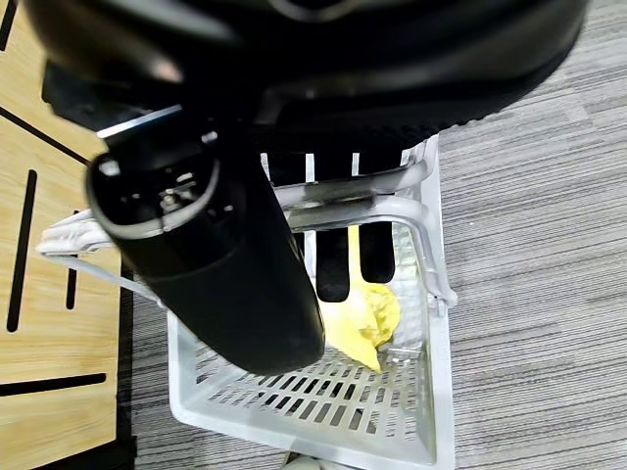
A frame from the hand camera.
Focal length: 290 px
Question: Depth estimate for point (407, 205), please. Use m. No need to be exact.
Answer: 0.10m

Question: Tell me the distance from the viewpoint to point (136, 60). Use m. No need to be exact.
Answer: 0.04m

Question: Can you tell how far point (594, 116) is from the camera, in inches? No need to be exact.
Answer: 25in

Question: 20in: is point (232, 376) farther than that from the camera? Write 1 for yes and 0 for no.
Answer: 0

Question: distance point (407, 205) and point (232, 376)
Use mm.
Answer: 323mm

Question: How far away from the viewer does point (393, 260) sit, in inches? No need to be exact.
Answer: 5in

